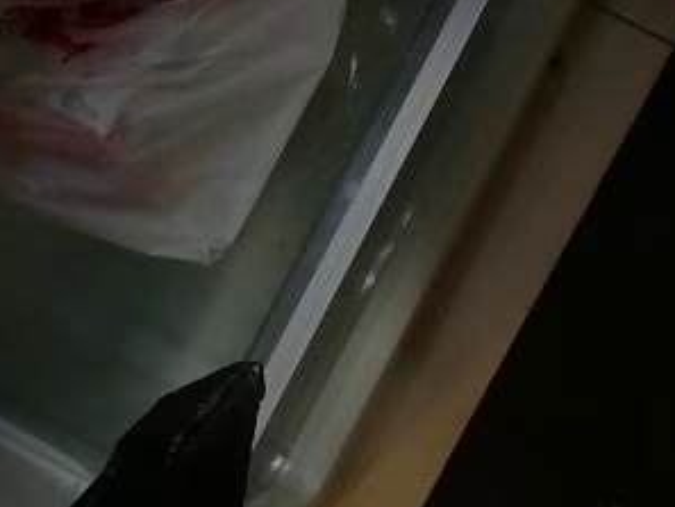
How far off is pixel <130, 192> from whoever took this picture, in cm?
37.8cm.
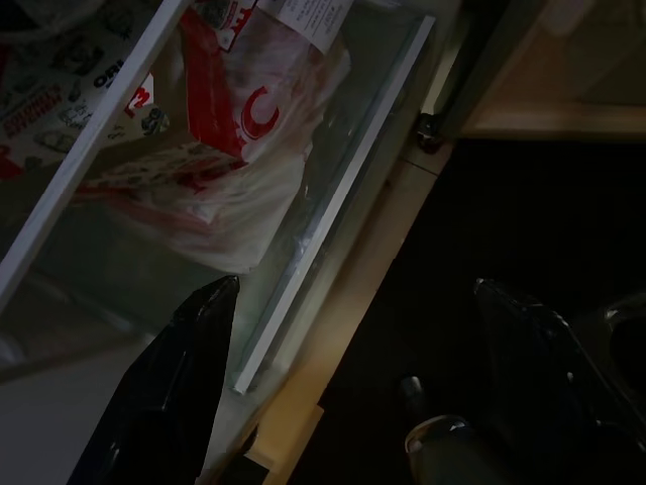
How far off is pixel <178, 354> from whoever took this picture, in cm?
7.5cm.
